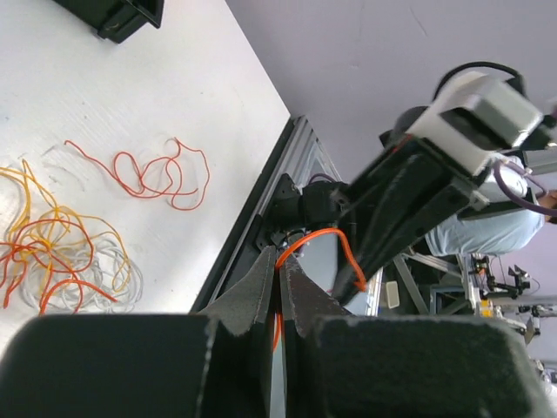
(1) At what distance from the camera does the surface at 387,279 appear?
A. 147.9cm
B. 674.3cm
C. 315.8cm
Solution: C.
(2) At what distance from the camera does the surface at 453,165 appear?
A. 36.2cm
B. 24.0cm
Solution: B.
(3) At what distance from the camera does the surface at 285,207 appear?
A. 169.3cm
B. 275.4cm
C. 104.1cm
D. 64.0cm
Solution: D.
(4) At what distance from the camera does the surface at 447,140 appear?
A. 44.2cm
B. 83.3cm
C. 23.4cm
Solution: C.
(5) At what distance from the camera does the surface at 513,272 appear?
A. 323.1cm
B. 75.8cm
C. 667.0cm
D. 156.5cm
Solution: A.
